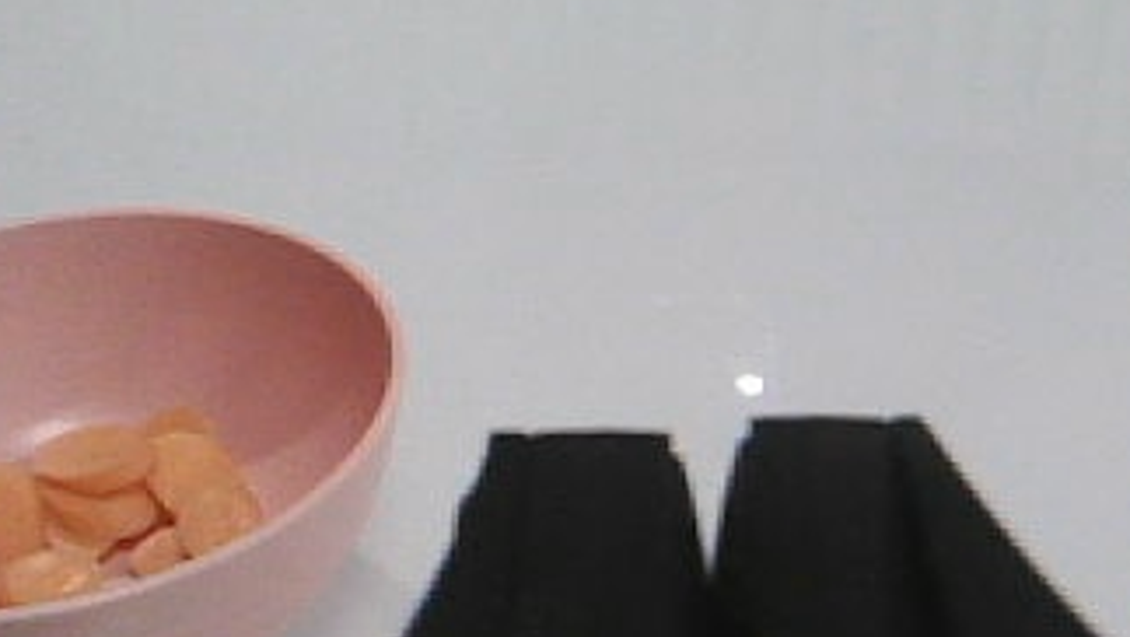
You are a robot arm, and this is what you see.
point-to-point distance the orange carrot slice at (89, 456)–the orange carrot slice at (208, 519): 1.3 in
